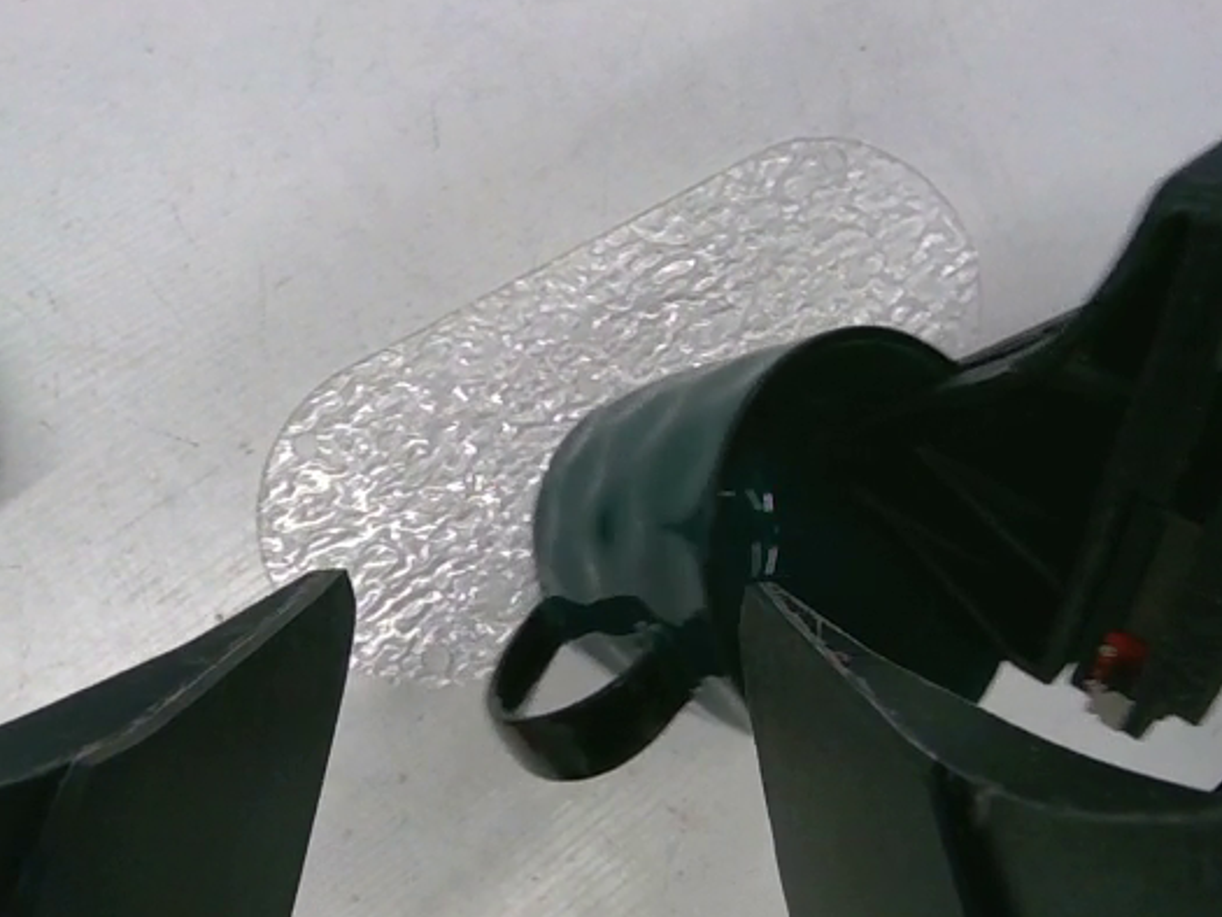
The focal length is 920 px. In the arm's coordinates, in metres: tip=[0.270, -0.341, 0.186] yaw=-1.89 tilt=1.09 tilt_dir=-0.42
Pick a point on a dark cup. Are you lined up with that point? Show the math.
Dark cup: at (704, 485)
Going straight down, the gripper lands at: (470, 638)
Gap right in the image: about 0.031 m
Gap up in the image: about 0.022 m
Image right, in the arm's axes = (cos(yaw), sin(yaw)) = (cos(-1.89), sin(-1.89)) = (-0.314, -0.949)
Image up, in the arm's axes = (-sin(yaw), cos(yaw)) = (0.949, -0.314)
Move = gap right * image right + gap up * image up = 0.031 * (-0.314, -0.949) + 0.022 * (0.949, -0.314) = (0.011, -0.036) m
New position = tip + move = (0.270, -0.341) + (0.011, -0.036) = (0.281, -0.377) m
Distance to move = sqrt(0.011^2 + (-0.036)^2) = 0.038 m
Lined up (within 0.02 m)? 0.038 >= 0.02, so no
